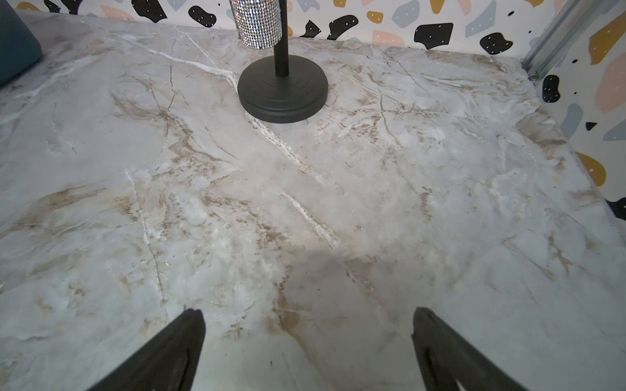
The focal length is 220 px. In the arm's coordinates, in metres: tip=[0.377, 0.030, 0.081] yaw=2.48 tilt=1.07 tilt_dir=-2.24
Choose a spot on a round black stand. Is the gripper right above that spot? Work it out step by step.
Round black stand: at (283, 90)
Spot straight below the gripper: (309, 333)
Offset right in the image: about -0.031 m
Offset up in the image: about 0.223 m
Image right, in the arm's axes = (cos(yaw), sin(yaw)) = (cos(2.48), sin(2.48)) = (-0.789, 0.614)
Image up, in the arm's axes = (-sin(yaw), cos(yaw)) = (-0.614, -0.789)
Move = offset right * image right + offset up * image up = -0.031 * (-0.789, 0.614) + 0.223 * (-0.614, -0.789) = (-0.112, -0.195) m
Target = tip + move = (0.377, 0.030) + (-0.112, -0.195) = (0.265, -0.165) m
Length of the move = sqrt((-0.112)^2 + (-0.195)^2) = 0.225 m
Lined up (within 0.02 m)? 0.225 >= 0.02, so no
